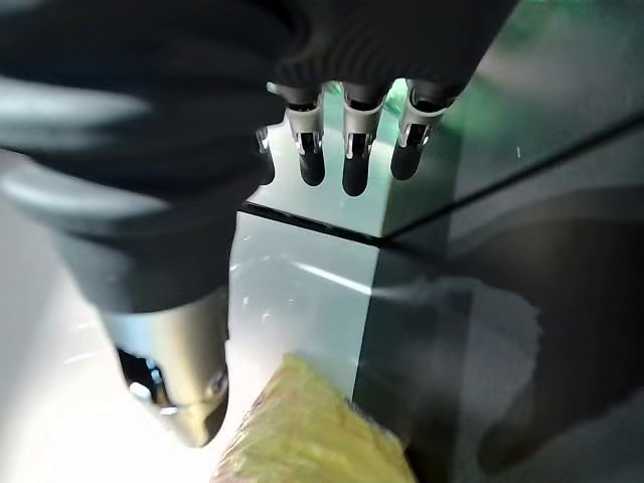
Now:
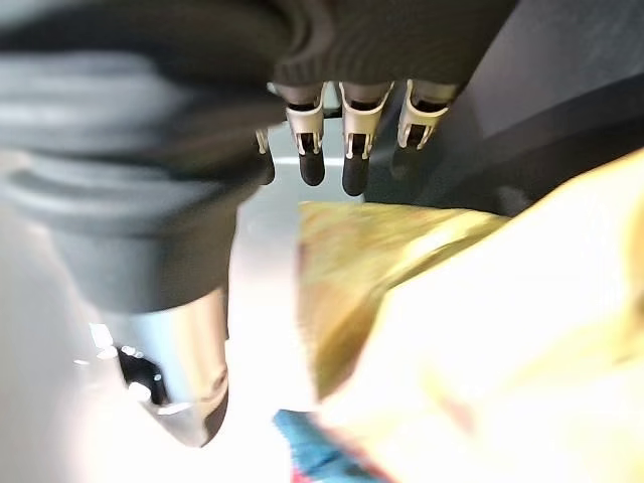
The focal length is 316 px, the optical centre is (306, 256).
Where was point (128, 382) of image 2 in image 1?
on the gripper
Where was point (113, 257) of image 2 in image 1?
on the gripper
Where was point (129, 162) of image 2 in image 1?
on the gripper
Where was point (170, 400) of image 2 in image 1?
on the gripper
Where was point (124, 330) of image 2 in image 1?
on the gripper
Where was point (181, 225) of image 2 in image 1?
on the gripper
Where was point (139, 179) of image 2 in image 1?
moved
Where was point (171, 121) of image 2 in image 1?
on the gripper
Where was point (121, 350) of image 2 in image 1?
on the gripper
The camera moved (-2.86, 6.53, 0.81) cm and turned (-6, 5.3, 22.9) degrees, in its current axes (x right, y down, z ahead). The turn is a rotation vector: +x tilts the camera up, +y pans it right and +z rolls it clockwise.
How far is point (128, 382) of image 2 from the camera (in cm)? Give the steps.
Same point in image 1: it moves with the camera, so can't triangulate
Depth by eye ≈ 7.2 cm
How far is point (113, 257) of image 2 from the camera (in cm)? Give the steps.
Same point in image 1: it moves with the camera, so can't triangulate
Depth by eye ≈ 5.7 cm
